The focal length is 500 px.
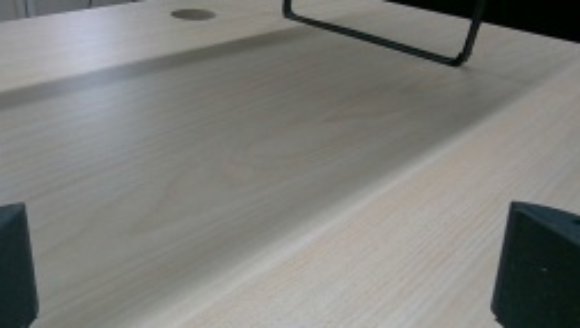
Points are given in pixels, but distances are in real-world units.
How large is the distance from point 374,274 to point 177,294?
8.9 centimetres

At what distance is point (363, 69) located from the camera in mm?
490

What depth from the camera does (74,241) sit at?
22.0cm

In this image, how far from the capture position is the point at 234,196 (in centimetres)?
27.2

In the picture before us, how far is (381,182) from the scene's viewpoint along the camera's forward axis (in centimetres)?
30.3

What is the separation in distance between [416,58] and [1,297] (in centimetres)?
51.8

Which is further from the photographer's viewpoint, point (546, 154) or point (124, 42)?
point (124, 42)

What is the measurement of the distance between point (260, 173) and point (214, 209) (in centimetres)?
4.9

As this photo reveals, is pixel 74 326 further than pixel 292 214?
No

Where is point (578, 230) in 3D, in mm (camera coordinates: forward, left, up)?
(96, -51, -12)

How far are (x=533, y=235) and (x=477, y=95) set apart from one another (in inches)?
15.09

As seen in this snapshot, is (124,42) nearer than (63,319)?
No

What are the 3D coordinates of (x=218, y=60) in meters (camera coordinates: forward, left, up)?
(0.474, 0.069, 0.098)

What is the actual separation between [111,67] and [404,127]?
254 millimetres

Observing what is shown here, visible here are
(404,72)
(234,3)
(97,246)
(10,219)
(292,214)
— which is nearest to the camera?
(10,219)

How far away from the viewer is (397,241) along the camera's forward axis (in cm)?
25.2

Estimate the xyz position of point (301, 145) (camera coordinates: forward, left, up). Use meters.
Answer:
(0.334, -0.006, 0.012)

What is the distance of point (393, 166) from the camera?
1.063 feet

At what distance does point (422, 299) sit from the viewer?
0.715 feet

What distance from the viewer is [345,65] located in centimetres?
49.9

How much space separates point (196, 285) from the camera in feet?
0.676

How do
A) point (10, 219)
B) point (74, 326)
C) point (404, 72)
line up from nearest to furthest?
point (10, 219) < point (74, 326) < point (404, 72)

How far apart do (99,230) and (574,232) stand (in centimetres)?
19.7
